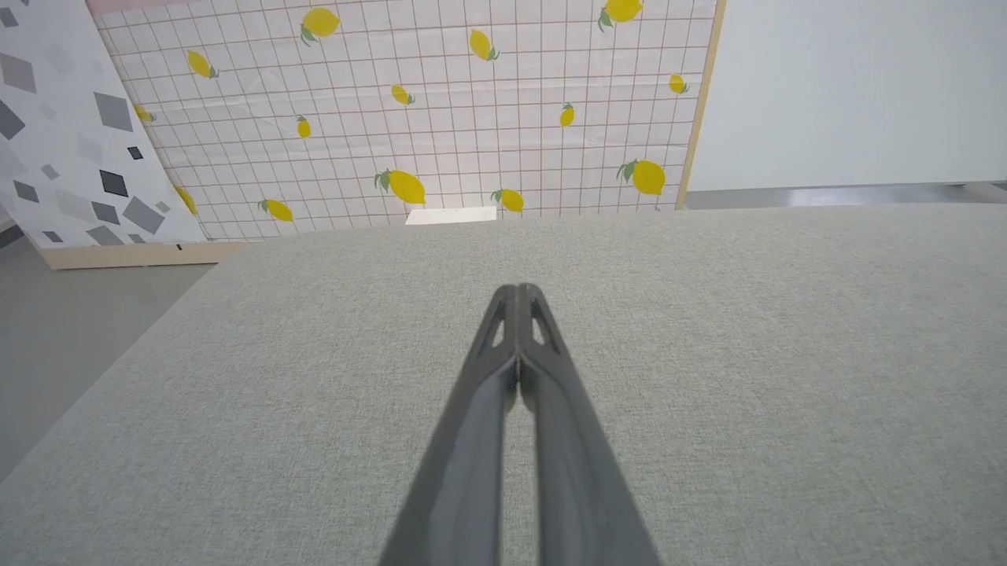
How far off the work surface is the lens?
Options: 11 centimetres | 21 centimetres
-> 21 centimetres
